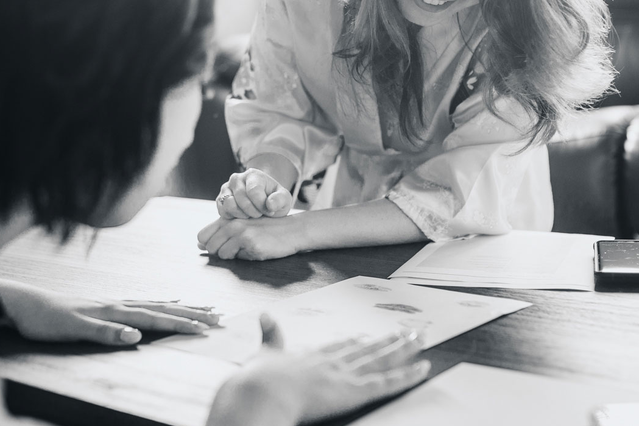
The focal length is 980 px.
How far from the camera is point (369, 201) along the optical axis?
1460mm

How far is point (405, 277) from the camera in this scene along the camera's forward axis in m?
1.09

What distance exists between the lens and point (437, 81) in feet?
5.09

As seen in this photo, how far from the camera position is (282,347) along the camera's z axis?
833 millimetres

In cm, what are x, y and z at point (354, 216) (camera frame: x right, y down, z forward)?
(5, 0, 127)

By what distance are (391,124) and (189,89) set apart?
0.86 metres

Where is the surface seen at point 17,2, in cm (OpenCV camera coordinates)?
(-16, -11, 51)

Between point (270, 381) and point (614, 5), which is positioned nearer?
point (270, 381)

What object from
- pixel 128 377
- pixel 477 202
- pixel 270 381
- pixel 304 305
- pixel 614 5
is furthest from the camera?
pixel 614 5

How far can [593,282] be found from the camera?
3.38 ft

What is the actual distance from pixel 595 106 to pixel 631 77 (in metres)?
0.20

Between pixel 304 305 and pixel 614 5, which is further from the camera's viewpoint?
pixel 614 5

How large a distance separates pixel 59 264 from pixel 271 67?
1.98 ft

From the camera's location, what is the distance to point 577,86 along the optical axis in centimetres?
143

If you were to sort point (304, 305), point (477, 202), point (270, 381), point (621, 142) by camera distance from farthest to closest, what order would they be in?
1. point (621, 142)
2. point (477, 202)
3. point (304, 305)
4. point (270, 381)

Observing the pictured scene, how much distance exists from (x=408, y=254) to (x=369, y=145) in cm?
42

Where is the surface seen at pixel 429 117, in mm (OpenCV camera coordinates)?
(177, -152, 1552)

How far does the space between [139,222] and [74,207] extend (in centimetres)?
83

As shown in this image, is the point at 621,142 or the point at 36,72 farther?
the point at 621,142

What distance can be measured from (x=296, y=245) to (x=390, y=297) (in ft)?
0.81

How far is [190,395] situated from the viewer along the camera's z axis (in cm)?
73

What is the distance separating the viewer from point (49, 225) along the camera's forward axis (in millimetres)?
604

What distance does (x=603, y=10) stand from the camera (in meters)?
1.49
